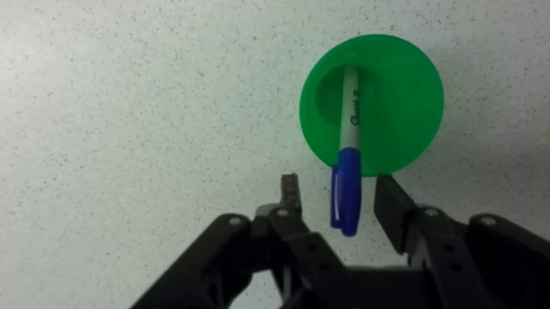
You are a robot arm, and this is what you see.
<question>Say whether the spot at (8, 35) is located less than 20 inches from the camera that shot this.</question>
<answer>Yep</answer>
<question>Quick sanity check: the spot at (462, 278) more than 1 inch out from the camera?</question>
<answer>Yep</answer>
<question>Compute the depth of the spot at (389, 207) in camera coordinates.</question>
<answer>About 5.9 inches</answer>
<question>Is the spot at (460, 277) nearer the camera than the spot at (486, 188), or is it the reverse?</question>
<answer>The spot at (460, 277)</answer>
